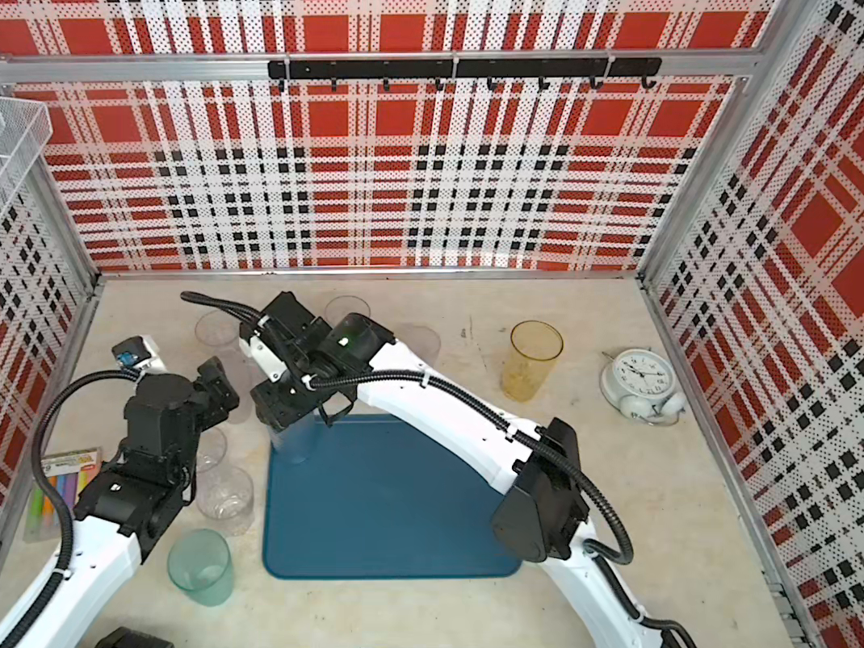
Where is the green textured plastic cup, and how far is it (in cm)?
(201, 568), 84.9 cm
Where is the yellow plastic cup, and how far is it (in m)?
(533, 351), 0.933 m
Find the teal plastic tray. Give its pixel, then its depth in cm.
(346, 497), 91.1 cm
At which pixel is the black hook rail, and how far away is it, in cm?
(329, 69), 89.7 cm
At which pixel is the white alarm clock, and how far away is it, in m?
(639, 383), 1.009 m
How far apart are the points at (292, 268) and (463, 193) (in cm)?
39.3
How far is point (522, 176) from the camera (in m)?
1.108
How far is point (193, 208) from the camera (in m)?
1.162
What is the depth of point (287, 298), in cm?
67.1
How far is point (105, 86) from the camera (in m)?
0.952
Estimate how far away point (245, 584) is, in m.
0.849
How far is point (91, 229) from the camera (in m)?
1.186
